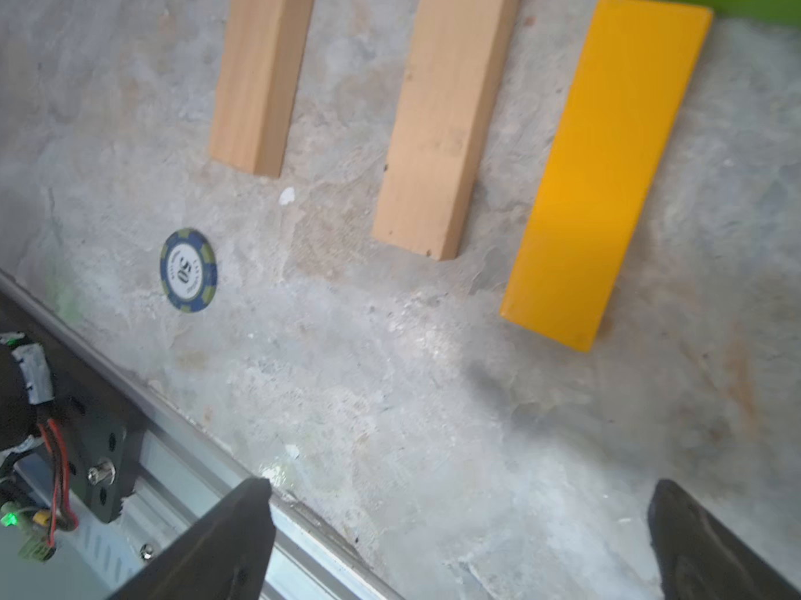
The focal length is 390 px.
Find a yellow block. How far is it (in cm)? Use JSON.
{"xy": [644, 40], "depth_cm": 10.6}
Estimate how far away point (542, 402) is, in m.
0.14
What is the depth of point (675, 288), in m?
0.12
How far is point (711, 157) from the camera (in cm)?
11.4
